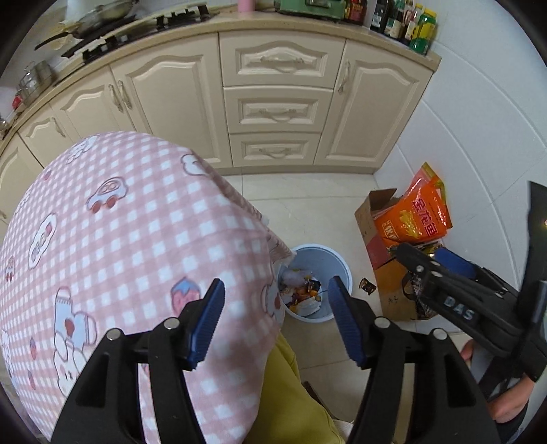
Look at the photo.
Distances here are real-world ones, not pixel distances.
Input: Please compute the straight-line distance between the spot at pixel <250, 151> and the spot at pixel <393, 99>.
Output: roughly 687 millimeters
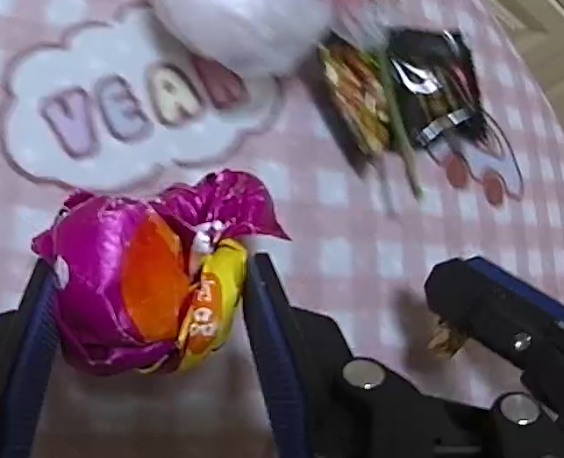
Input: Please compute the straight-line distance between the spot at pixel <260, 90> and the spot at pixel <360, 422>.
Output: roughly 128 millimeters
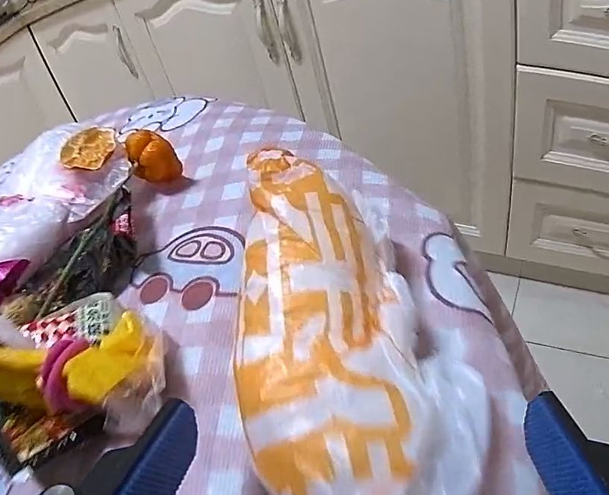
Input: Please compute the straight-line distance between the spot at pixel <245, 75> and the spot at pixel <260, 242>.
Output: roughly 819 millimeters
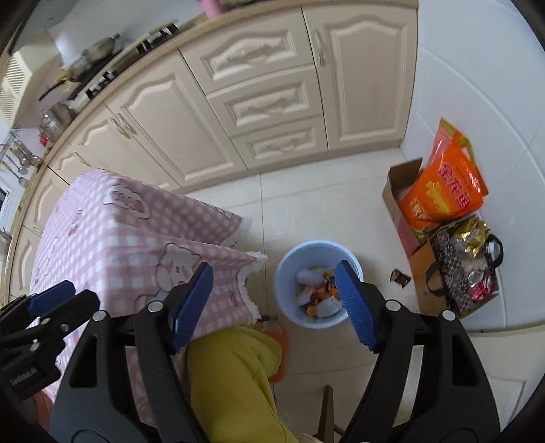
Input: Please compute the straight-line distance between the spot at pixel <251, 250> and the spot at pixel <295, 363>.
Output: roughly 520 millimeters
